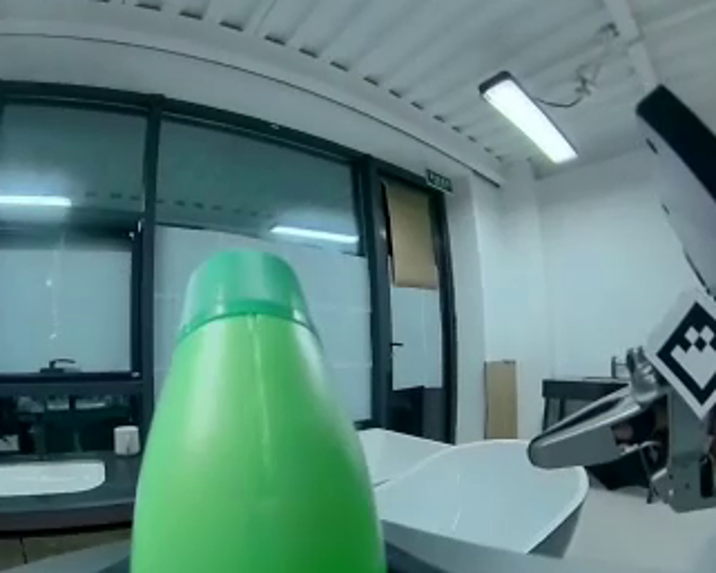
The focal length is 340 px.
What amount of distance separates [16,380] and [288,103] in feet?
7.15

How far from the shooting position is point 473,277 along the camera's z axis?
9.967 ft

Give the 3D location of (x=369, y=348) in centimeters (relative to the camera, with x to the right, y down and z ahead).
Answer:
(8.8, 44.1, 243.8)

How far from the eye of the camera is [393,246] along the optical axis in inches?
108.67

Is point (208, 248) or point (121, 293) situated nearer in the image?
point (121, 293)

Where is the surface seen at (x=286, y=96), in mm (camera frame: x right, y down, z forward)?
(-377, -1185, 1997)

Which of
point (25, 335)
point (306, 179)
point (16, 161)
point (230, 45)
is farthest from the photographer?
point (306, 179)

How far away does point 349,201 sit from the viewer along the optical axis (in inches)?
103.11

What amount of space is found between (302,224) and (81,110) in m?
1.53

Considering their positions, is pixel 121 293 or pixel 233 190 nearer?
pixel 121 293

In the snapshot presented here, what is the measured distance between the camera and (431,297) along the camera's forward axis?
3001 millimetres

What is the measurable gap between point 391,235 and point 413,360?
3.264 feet

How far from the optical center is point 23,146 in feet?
3.93

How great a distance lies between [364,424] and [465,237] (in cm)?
184.9

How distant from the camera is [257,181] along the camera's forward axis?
2.11m

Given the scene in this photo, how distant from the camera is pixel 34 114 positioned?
1.26 m

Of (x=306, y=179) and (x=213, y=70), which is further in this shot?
(x=306, y=179)

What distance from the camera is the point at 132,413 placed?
1312mm

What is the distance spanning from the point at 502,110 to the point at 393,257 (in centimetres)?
125.8

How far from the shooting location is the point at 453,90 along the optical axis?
2.44 meters

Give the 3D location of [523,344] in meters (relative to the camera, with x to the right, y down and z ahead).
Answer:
(1.552, 0.488, 3.169)

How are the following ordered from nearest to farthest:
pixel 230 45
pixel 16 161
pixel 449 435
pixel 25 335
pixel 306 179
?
pixel 25 335 < pixel 16 161 < pixel 230 45 < pixel 306 179 < pixel 449 435

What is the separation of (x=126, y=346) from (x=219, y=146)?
1.37m
